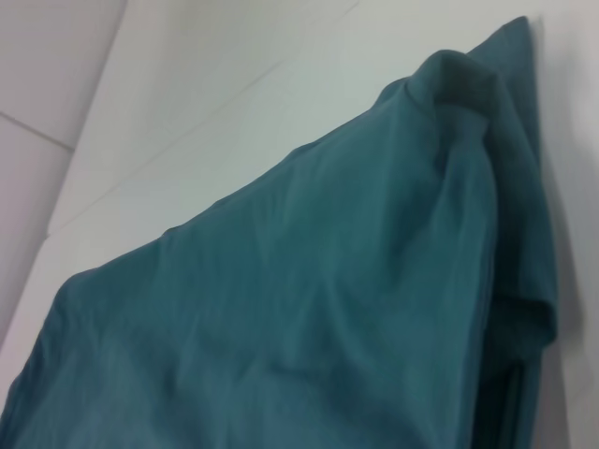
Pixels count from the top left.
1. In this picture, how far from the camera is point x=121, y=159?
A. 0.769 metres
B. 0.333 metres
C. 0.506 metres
A. 0.769 metres
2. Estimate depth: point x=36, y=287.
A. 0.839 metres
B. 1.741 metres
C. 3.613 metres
A. 0.839 metres
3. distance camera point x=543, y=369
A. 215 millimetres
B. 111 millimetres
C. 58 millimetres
A. 215 millimetres
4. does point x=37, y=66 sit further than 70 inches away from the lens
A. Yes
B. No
B. No
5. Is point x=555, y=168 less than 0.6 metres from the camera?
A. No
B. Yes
B. Yes
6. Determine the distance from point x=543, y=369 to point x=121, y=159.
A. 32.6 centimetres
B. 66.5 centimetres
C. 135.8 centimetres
B. 66.5 centimetres
